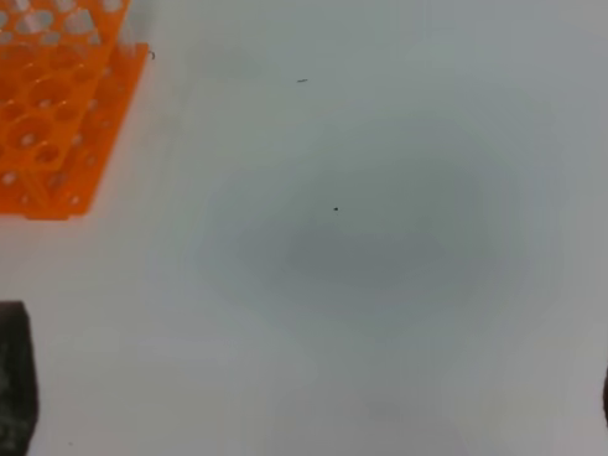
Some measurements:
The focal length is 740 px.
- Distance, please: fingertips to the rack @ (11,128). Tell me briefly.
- It's 15.6 inches.
